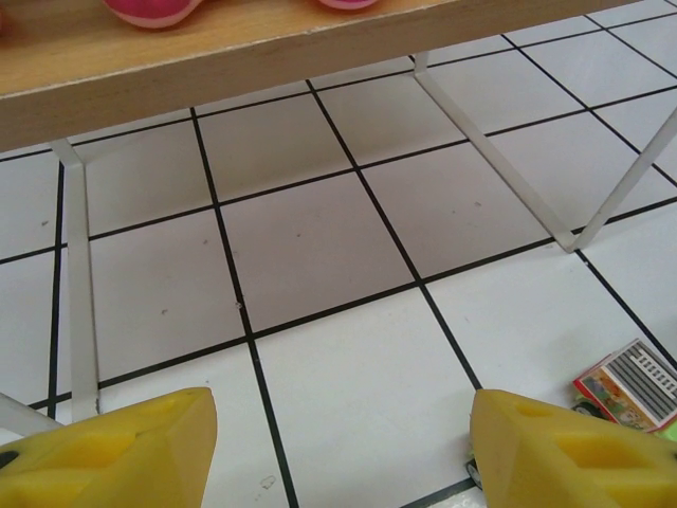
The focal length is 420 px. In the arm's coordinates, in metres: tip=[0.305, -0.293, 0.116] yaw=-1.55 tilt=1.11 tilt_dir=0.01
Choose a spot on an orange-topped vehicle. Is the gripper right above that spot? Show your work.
Orange-topped vehicle: pixel (629, 386)
Where the gripper would land: (336, 486)
Offset right in the image ≈ 0.119 m
Offset up in the image ≈ 0.030 m
Image right, in the arm's axes = (cos(yaw), sin(yaw)) = (cos(-1.55), sin(-1.55)) = (0.021, -1.000)
Image up, in the arm's axes = (-sin(yaw), cos(yaw)) = (1.000, 0.021)
Move = offset right × image right + offset up × image up = 0.119 × (0.021, -1.000) + 0.030 × (1.000, 0.021) = (0.032, -0.118) m
New position = tip + move = (0.305, -0.293) + (0.032, -0.118) = (0.337, -0.411) m
Distance to move = √(0.032² + (-0.118)²) = 0.122 m
Lined up (within 0.02 m)? 0.122 ≥ 0.02, so no
